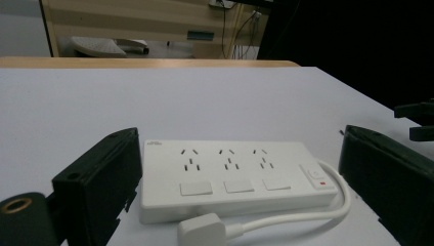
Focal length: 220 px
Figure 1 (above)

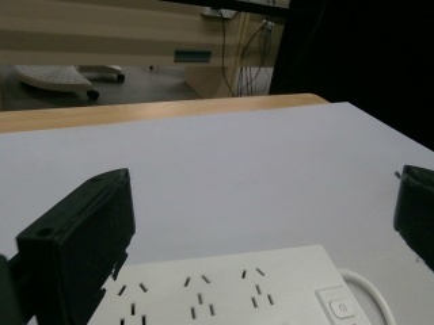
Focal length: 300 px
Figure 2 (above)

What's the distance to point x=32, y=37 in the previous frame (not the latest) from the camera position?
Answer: Roughly 1.139 m
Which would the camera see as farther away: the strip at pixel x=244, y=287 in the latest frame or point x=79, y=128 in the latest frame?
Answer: Point x=79, y=128 in the latest frame
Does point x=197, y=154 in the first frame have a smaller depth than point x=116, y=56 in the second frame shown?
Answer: Yes
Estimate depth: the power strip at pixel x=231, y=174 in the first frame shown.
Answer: Roughly 0.235 m
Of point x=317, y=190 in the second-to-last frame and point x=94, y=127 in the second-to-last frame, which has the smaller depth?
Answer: Point x=317, y=190 in the second-to-last frame
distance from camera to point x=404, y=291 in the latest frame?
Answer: Roughly 0.263 m
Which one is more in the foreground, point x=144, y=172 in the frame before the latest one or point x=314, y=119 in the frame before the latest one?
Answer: Point x=144, y=172 in the frame before the latest one
